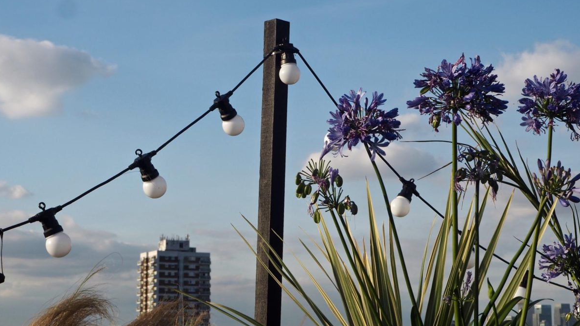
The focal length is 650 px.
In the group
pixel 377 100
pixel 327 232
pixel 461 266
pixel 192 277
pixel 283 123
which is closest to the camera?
pixel 377 100

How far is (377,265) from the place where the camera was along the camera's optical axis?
230 cm

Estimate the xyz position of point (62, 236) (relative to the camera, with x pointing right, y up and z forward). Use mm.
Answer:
(-1099, -357, 3123)

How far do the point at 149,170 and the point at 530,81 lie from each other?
209 cm

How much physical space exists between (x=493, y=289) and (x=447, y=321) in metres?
0.19

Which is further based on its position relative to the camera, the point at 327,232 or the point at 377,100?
the point at 327,232

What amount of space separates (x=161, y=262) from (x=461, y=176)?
167 ft

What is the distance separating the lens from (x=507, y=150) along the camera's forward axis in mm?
2147

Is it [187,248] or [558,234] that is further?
[187,248]

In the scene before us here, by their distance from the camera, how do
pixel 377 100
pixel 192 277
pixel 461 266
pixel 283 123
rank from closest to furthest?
pixel 377 100
pixel 461 266
pixel 283 123
pixel 192 277

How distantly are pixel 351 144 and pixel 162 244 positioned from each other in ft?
174

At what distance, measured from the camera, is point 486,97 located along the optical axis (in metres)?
1.67

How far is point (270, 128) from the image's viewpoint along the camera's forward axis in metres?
3.36

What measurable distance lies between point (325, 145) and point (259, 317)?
173 centimetres

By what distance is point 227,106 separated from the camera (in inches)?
143

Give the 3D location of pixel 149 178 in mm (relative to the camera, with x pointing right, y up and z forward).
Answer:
(-729, -78, 3375)

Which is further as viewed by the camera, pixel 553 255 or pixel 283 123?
pixel 283 123

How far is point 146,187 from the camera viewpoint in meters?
3.39

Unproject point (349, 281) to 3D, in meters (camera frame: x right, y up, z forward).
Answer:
(0.21, -0.42, 2.31)

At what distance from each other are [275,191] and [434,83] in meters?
1.74

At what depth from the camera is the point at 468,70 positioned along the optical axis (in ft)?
5.41

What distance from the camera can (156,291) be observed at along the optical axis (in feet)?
161

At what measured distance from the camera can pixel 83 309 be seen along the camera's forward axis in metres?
3.74
